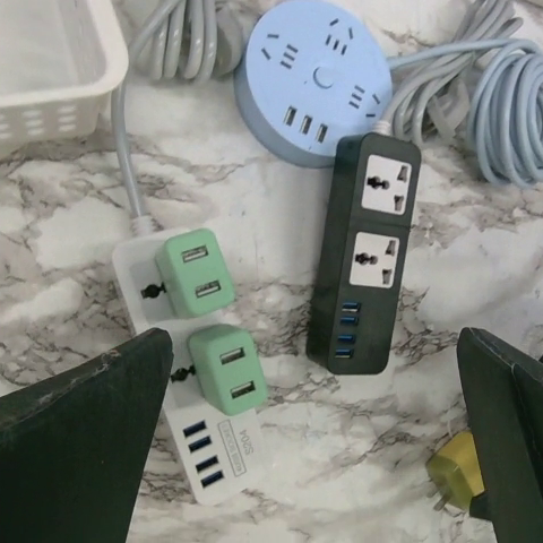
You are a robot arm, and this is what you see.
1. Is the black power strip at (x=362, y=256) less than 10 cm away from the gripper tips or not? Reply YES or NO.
NO
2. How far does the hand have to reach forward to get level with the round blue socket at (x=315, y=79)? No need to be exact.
The round blue socket at (x=315, y=79): 23 cm.
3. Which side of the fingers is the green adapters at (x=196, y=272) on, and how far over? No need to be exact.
Estimate: 6 cm to the left.
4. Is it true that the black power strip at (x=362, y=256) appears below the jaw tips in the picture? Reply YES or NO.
NO.
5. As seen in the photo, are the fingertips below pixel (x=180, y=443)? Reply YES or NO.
NO.
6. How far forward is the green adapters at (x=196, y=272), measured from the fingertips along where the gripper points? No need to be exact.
About 7 cm along the axis.
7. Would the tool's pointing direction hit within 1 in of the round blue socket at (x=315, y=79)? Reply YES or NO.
NO
